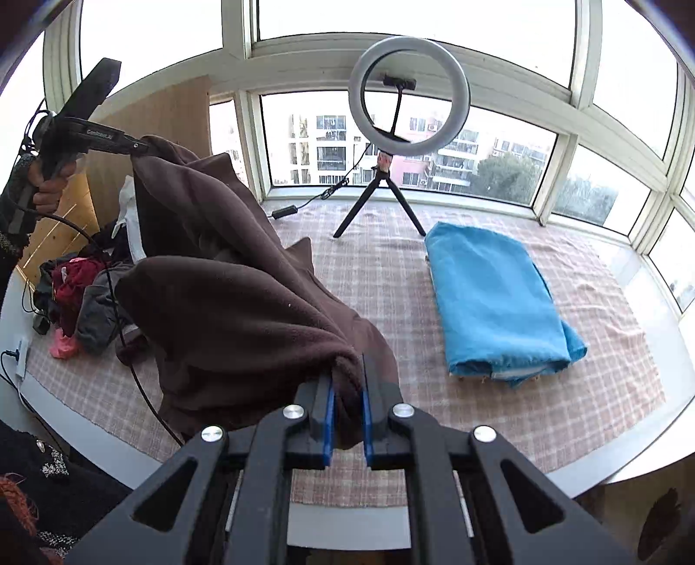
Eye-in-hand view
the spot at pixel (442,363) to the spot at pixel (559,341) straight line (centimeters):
20.4
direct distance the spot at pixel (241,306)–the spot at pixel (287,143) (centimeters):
70.1
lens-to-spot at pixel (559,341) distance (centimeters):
32.2
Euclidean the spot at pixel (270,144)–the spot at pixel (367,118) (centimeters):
33.9
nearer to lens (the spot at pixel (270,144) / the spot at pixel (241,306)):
spot at pixel (241,306)
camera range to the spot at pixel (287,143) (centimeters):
66.4
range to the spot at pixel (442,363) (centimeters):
38.6
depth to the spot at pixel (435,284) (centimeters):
41.1
